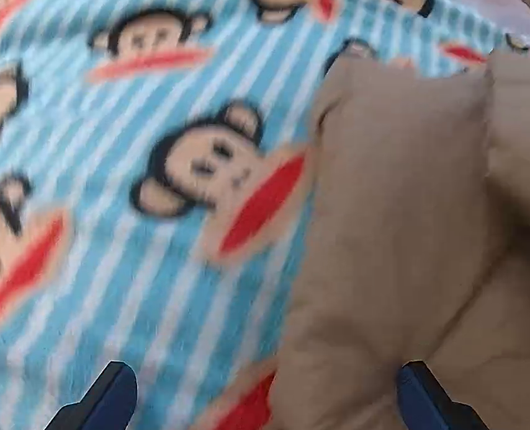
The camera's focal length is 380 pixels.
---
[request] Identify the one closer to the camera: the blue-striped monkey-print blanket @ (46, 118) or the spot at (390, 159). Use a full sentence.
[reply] Between the blue-striped monkey-print blanket @ (46, 118) and the spot at (390, 159), the one closer to the camera is the spot at (390, 159).
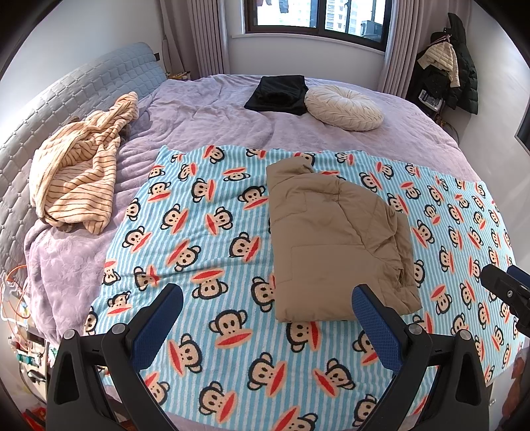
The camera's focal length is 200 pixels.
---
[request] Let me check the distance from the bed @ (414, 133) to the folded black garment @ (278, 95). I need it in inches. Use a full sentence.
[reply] The distance of the bed @ (414, 133) from the folded black garment @ (278, 95) is about 28.3 inches.
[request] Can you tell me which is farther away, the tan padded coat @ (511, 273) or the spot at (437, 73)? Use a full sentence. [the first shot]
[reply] Of the two, the tan padded coat @ (511, 273) and the spot at (437, 73), the farther is the spot at (437, 73).
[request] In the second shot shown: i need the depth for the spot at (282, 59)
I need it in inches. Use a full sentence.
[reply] The spot at (282, 59) appears at a camera distance of 54.6 inches.
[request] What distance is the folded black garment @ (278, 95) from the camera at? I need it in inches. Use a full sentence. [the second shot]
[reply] The camera sees the folded black garment @ (278, 95) at a depth of 32.1 inches.
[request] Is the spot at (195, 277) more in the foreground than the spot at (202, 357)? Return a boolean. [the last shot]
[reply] False
